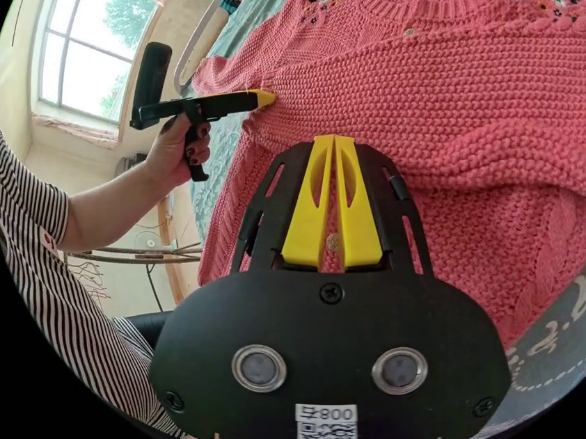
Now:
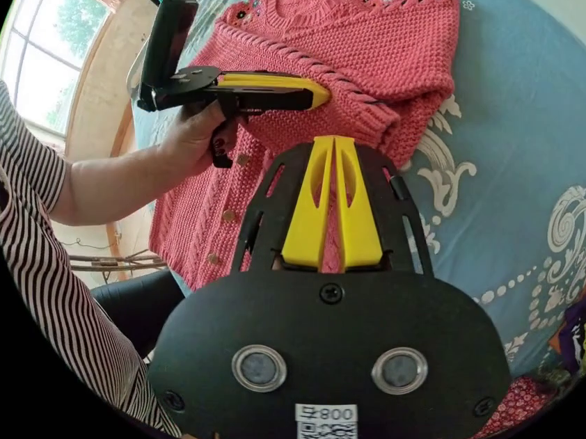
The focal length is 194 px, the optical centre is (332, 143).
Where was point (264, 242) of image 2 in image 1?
on the gripper
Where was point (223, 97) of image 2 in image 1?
moved
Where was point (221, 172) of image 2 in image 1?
hidden
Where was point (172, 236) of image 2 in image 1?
hidden
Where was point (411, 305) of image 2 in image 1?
on the gripper
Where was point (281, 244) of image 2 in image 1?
on the gripper
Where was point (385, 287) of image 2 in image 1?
on the gripper
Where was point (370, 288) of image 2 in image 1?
on the gripper
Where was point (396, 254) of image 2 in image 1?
on the gripper
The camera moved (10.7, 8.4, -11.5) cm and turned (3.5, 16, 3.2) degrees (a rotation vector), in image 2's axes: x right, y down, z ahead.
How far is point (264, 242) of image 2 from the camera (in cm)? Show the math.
Match in image 1: it moves with the camera, so can't triangulate
Depth ≈ 6.2 cm
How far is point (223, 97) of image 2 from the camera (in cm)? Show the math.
Match in image 1: it moved, so can't triangulate
Depth ≈ 15.7 cm
